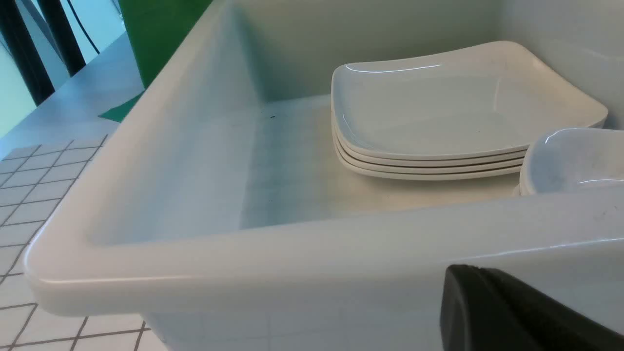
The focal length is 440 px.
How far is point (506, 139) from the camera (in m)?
0.376
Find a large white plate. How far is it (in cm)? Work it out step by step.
Position in the image: (466, 103)
Edges: (336, 122), (574, 86)
Apparent span = √((574 - 336)² + (122 - 86)²) = 241 px
True span ≈ 22.1 cm
Depth = focal length · true span / apparent span = 440 · 22.1 / 241 = 40.3 cm
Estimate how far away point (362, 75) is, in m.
0.520
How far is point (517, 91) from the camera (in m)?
0.445
